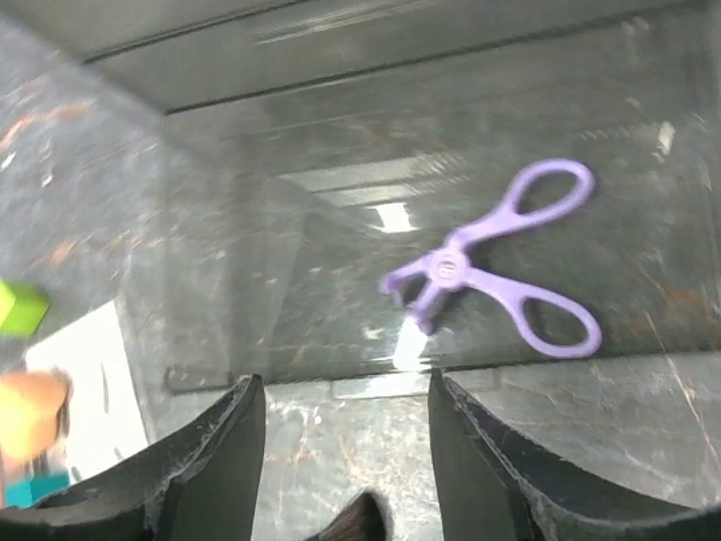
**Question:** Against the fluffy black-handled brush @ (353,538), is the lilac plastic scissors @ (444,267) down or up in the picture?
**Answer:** up

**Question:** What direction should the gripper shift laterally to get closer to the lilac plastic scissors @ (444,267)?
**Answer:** right

